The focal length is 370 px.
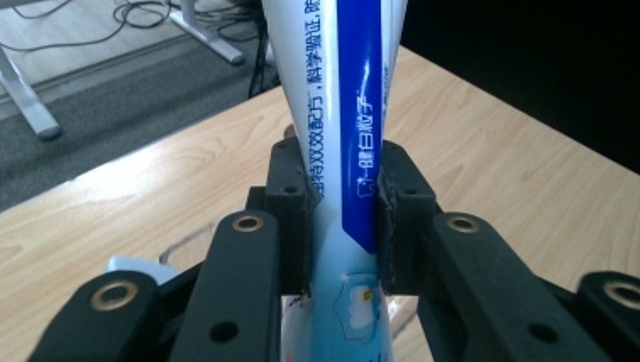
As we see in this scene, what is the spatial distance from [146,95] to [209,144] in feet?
3.646

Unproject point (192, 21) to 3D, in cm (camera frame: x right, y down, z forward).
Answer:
(-56.0, -70.0, 157.7)

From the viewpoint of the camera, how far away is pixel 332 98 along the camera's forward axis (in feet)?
0.284

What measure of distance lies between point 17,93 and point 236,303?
1529 mm

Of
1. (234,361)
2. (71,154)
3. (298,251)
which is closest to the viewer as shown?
(234,361)

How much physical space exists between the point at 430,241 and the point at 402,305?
220mm

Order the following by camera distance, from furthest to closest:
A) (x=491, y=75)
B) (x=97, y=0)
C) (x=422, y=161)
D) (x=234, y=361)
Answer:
(x=97, y=0) → (x=491, y=75) → (x=422, y=161) → (x=234, y=361)

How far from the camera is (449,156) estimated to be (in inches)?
15.52

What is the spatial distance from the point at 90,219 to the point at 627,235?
47.9cm

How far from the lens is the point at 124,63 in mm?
1404

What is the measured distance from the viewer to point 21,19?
1.495 meters

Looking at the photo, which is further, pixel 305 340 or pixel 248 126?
pixel 248 126

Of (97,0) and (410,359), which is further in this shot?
(97,0)

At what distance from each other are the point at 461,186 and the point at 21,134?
51.39 inches

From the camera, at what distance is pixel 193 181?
12.92 inches

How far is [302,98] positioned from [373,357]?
0.065 m

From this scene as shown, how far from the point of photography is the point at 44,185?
1005mm

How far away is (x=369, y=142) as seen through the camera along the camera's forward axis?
8.9 centimetres

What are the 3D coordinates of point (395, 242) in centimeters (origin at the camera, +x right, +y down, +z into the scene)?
(1.7, 1.4, 8.2)

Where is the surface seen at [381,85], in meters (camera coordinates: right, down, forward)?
(0.015, -0.023, 0.087)

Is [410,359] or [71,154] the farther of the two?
[71,154]

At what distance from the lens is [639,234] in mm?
356

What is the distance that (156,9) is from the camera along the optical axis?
1708 mm
